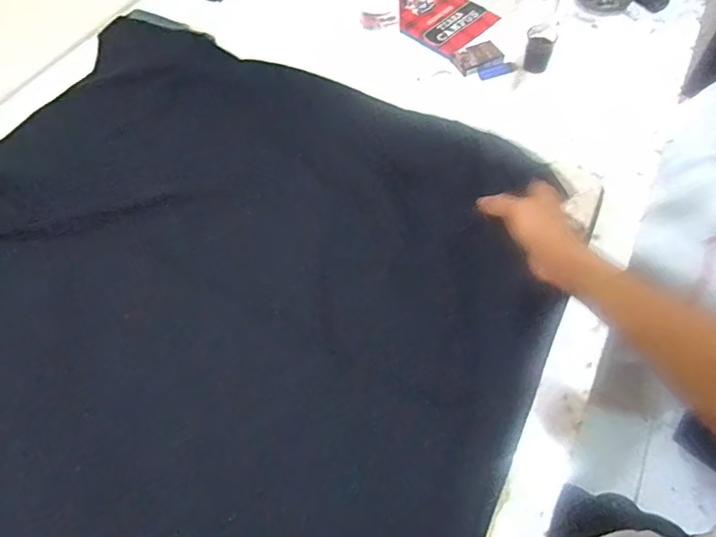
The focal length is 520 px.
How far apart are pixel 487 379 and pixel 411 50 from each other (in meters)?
0.712

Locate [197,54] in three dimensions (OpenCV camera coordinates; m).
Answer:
(-0.299, -0.406, 0.936)

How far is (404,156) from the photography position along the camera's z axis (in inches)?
30.15

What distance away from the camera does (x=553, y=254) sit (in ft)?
1.720

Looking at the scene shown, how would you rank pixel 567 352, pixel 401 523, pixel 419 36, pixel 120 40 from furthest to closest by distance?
pixel 419 36, pixel 120 40, pixel 567 352, pixel 401 523

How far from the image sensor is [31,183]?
837mm

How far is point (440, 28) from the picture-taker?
3.450 feet

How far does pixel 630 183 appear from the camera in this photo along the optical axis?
2.793 feet

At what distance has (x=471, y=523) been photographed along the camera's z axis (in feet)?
2.127

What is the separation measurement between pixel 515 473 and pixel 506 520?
0.174ft

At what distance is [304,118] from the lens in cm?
88.3

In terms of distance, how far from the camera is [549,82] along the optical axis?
100.6 centimetres

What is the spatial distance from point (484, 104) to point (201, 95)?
0.556 m

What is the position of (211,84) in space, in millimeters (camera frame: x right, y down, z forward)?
(-270, -345, 932)

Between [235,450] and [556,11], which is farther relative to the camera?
[556,11]

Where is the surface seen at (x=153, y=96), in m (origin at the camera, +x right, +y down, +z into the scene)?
(-0.371, -0.320, 0.929)

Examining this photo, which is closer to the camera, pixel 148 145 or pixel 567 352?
pixel 567 352

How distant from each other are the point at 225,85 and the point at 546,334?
695mm

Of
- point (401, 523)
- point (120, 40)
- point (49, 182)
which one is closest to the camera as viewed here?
point (401, 523)

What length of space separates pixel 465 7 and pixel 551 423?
0.872m

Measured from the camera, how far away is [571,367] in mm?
738

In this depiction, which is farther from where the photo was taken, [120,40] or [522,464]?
[120,40]

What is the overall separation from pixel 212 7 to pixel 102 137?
19.66 inches
